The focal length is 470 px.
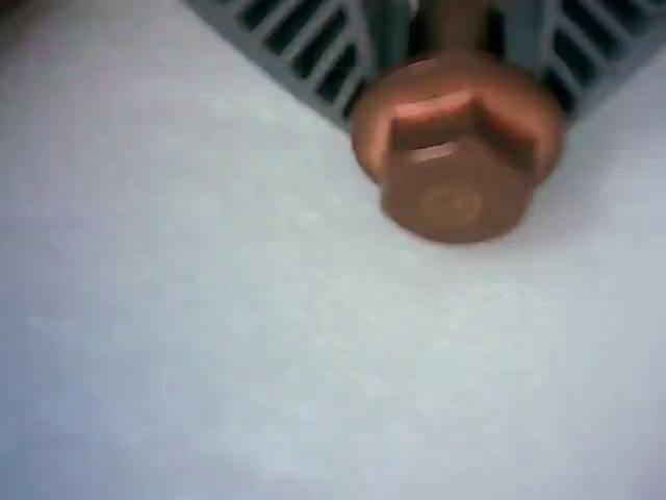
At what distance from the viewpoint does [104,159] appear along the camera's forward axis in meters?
0.101

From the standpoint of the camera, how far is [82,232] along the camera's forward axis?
0.349 feet

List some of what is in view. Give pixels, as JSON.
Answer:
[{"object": "copper bolt", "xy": [457, 156]}, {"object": "sheet", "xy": [260, 345]}]

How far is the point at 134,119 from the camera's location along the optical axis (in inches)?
3.86

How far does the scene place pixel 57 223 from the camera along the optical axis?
105 mm

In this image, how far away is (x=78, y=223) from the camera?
10.5 centimetres
